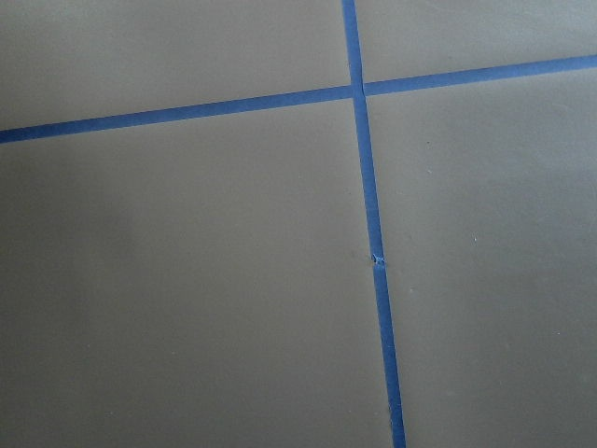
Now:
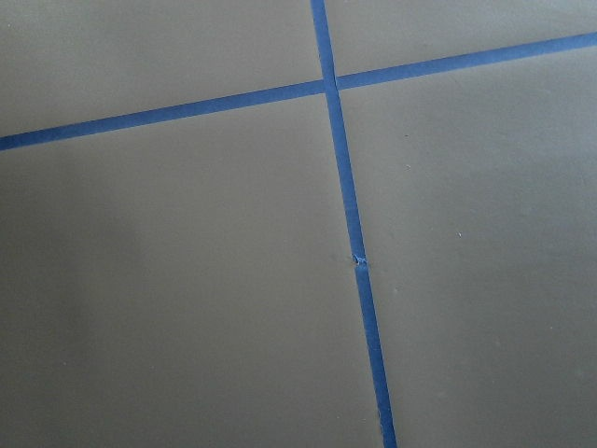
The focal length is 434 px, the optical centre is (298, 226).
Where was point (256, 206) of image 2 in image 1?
[280, 203]
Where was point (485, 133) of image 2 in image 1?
[504, 144]
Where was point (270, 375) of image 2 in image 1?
[286, 367]
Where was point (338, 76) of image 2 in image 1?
[365, 82]
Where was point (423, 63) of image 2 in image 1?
[447, 74]
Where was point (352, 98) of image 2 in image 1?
[378, 104]
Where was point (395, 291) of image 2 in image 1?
[410, 291]
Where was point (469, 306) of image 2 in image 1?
[481, 309]
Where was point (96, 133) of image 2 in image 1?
[131, 125]
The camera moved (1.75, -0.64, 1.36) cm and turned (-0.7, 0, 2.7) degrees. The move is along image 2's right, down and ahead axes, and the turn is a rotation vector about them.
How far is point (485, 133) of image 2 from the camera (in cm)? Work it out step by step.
Same point in image 1: (504, 144)
Lens distortion: small
With the camera's turn undone = (504, 144) rotated by (0.7, 0, -2.7) degrees = (500, 129)
Parallax in x = 500 - 485 = 15 px
Pixels from centre = 500 - 298 = 202 px
Depth = (focal length × move right - pixels from centre × move ahead) / parallax = (434 × 1.75 - 202 × 1.36) / 15 = (759.5 - 274.72) / 15 = 484.78 / 15 = 32.3 cm
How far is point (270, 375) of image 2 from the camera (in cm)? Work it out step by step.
Same point in image 1: (286, 367)
Lens distortion: small
With the camera's turn undone = (286, 367) rotated by (0.7, 0, -2.7) degrees = (293, 362)
Parallax in x = 293 - 270 = 23 px
Pixels from centre = 293 - 298 = -5 px
Depth = (focal length × move right - pixels from centre × move ahead) / parallax = (434 × 1.75 - (-5) × 1.36) / 23 = (759.5 - (-6.8)) / 23 = 766.3 / 23 = 33.3 cm
